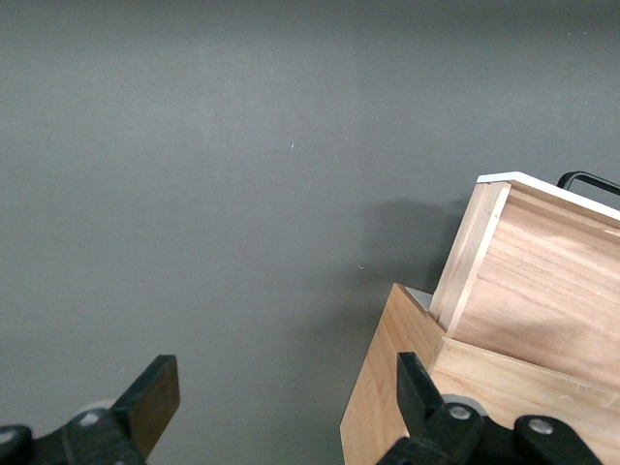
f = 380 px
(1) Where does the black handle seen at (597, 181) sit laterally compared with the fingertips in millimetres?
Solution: Right: 321 mm.
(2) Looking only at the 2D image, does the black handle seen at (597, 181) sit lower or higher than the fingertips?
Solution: Higher.
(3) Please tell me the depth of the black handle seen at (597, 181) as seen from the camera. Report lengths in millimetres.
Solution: Around 407 mm.
